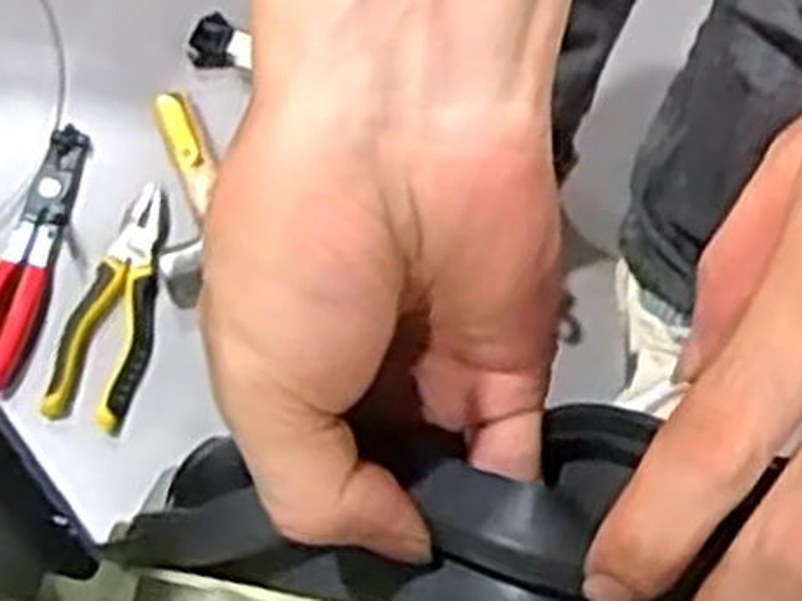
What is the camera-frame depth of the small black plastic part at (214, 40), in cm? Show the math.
Opposite edges: (211, 12), (211, 69)
Real size across the line of sight: about 4.7 cm
Apparent size = 69 - 12 = 57 px
Focal length: about 1320 px
Depth = focal length * real size / apparent size = 1320 * 4.7 / 57 = 108.8 cm
